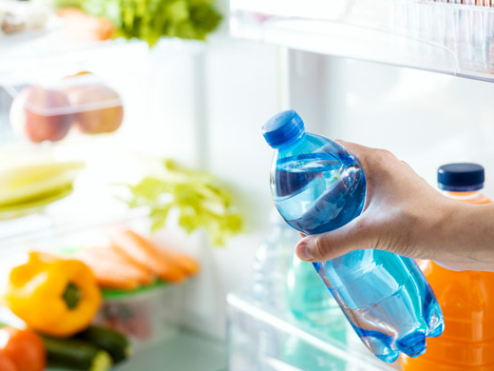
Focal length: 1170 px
[request] Longest visible extent of the plastic water bottle near (353,274), in m?
[reply] 0.22
[request] Estimate the yellow bell pepper near (53,294)'s real width, not how big it looks in the image. Report lengths in m.
[reply] 0.08
[request] With the gripper opened to 0.04 meters, will the plastic water bottle near (353,274) fit between the fingers? Return a boolean.
[reply] False
[request] How far back from the lens is the plastic water bottle near (353,274), in m?
[reply] 0.93
